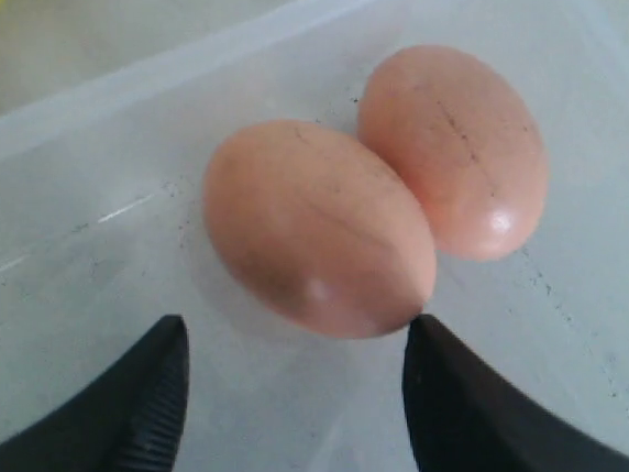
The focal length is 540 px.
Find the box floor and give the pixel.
<81, 244>
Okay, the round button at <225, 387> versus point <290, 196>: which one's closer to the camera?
I don't see any round button in this image.
